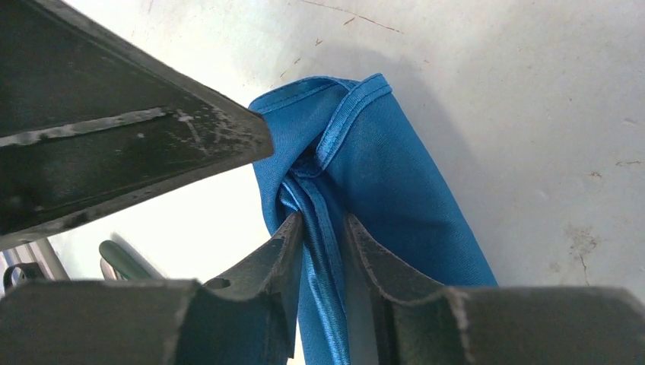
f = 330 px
* **the surface at x=386, y=165 camera range:** 13.0 cm
* **the surface at x=238, y=85 camera range:** 20.3 cm
* **the surface at x=459, y=66 camera range:** 13.6 cm
* **the surface at x=361, y=334 camera range:** 8.6 cm
* **the surface at x=176, y=145 camera range:** 10.4 cm
